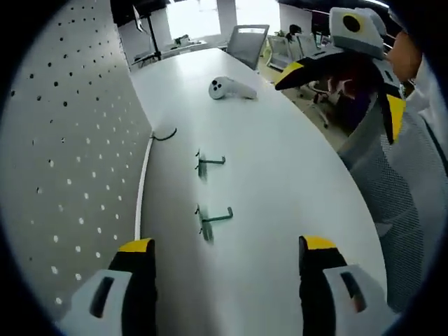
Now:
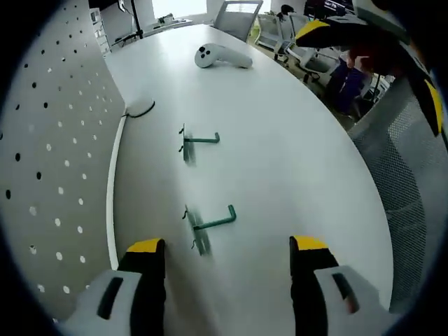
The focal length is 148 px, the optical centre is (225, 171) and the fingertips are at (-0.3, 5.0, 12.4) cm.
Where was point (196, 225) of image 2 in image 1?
[204, 219]
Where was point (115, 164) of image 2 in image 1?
[143, 176]
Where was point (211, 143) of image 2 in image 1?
[219, 164]
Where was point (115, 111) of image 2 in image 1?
[143, 132]
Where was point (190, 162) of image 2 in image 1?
[203, 177]
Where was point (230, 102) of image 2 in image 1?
[236, 131]
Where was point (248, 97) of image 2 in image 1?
[251, 127]
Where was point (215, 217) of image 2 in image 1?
[218, 214]
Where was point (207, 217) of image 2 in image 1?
[212, 214]
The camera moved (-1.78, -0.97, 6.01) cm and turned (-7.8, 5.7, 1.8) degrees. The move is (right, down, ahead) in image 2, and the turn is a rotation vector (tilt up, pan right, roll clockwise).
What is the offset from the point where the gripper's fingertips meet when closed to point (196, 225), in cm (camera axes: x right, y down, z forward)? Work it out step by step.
Match in image 1: (204, 219)
Lens distortion: small
Without the rotation = (204, 219) rotated by (7.8, -5.7, -1.8) degrees = (191, 199)
Shift in y = 199 − 225 = -26 px
Pixels from centre = 199 − 171 = 28 px
Depth = (focal length × move down − pixels from centre × move ahead) ÷ shift = (148 × (-0.97) − 28 × 6.01) ÷ (-26) = (-143.56 − 168.28) ÷ (-26) = -311.84 ÷ (-26) = 12.0 cm
Right of the camera ≈ -2.5 cm
Down from the camera ≈ 4.7 cm
From the fingertips = (right, down, depth) − fingertips = (-2.5, 4.7, 12.0) − (-0.3, 5.0, 12.4) = (-2.2, -0.3, -0.4) cm
Between the fingers? maybe
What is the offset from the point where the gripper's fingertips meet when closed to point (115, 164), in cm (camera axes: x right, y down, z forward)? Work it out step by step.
Match in image 1: (143, 176)
Lens distortion: too large to triangulate
Estimated depth ≈ 15.6 cm
Right of the camera ≈ -14.7 cm
Down from the camera ≈ -0.9 cm
From the fingertips = (right, down, depth) − fingertips = (-14.7, -0.9, 15.6) − (-0.3, 5.0, 12.4) = (-14.4, -5.9, 3.2) cm
Between the fingers? no
